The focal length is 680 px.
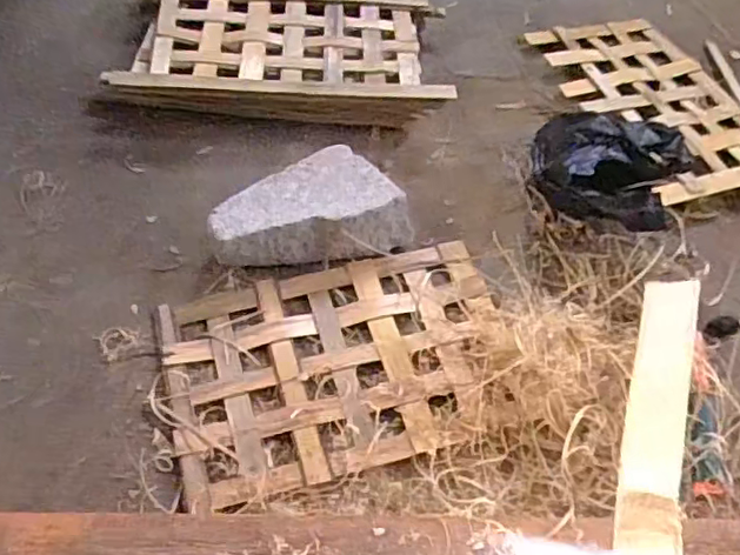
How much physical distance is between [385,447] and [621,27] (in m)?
0.782

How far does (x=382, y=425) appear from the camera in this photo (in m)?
0.651

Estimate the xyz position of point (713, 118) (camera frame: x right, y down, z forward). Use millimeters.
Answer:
(465, -216, 935)

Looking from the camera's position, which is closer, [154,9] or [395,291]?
[395,291]

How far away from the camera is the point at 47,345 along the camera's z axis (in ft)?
2.234

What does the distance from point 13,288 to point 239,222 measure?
25.1 cm

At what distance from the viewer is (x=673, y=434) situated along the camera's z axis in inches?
10.74

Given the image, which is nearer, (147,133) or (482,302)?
(482,302)

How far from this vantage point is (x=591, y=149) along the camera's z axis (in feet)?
2.566

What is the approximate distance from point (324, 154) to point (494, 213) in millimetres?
220

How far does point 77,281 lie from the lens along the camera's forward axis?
2.361 feet

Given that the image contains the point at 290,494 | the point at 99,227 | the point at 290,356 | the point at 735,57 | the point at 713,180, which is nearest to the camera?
the point at 290,494

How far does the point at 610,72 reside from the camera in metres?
0.984

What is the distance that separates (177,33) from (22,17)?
0.208 metres

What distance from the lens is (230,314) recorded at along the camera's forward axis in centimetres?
70.8

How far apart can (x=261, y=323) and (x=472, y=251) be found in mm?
254

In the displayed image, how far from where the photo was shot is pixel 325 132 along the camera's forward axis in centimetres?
85.7

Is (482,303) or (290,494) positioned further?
(482,303)

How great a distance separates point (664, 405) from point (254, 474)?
418mm

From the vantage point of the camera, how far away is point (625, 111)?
925 millimetres

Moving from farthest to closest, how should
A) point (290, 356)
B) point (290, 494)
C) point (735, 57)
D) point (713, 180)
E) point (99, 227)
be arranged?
point (735, 57), point (713, 180), point (99, 227), point (290, 356), point (290, 494)

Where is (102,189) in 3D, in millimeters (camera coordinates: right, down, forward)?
(-311, -102, 781)

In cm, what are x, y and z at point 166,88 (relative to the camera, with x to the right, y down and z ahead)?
(-25.0, -23.2, 82.6)
